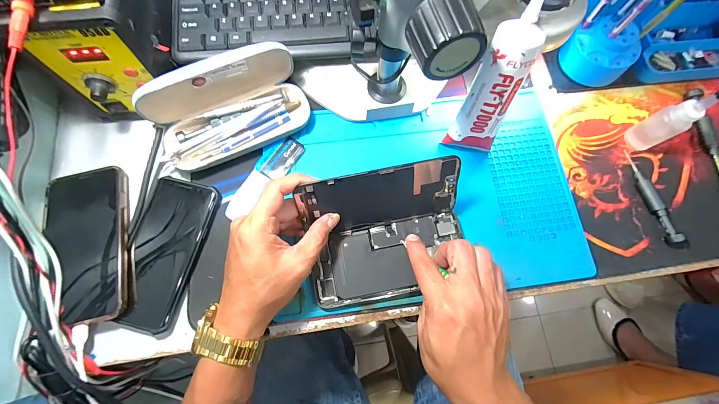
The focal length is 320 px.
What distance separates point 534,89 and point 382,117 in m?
0.197

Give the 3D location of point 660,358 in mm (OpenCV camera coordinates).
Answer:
(854, 443, 915)

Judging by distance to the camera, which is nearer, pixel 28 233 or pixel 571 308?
pixel 28 233

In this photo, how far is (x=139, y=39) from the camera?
0.290 m

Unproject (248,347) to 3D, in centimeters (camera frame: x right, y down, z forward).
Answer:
(-9.5, 12.4, 27.6)

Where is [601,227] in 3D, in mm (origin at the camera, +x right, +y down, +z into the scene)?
(269, 29, 358)

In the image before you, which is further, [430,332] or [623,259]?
[623,259]

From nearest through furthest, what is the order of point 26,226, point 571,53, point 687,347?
point 26,226 → point 571,53 → point 687,347

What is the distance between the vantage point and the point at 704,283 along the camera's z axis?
105.4cm

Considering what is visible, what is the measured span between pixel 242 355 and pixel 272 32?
32.8 cm

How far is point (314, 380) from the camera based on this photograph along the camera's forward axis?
471 mm

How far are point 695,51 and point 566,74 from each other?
0.511 feet

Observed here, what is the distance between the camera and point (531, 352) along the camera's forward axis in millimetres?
993

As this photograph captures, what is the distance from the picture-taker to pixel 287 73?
0.369 meters

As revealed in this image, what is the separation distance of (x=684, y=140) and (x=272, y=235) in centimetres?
48.7

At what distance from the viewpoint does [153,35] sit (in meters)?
0.318

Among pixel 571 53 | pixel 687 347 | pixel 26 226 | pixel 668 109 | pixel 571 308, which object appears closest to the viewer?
pixel 26 226

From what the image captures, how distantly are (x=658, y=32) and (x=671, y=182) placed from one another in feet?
0.627

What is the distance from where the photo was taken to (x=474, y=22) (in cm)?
21.9

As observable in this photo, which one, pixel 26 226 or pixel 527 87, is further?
pixel 527 87

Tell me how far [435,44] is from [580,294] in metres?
1.118

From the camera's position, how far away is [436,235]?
34.0cm

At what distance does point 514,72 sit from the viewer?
27.1 centimetres
